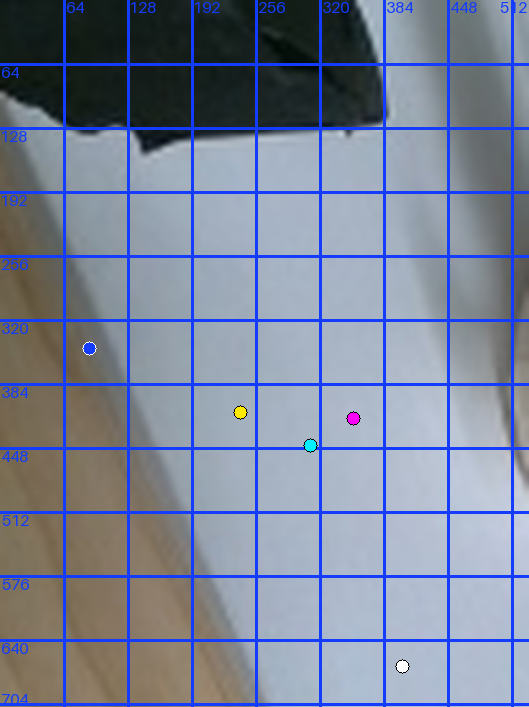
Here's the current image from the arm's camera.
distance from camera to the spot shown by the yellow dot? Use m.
0.199 m

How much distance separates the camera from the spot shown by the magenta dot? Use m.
0.211 m

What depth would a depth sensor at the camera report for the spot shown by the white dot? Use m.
0.220 m

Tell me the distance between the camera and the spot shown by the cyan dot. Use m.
0.207 m

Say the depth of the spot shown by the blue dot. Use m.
0.192 m

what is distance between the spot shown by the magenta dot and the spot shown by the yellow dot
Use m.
0.024 m

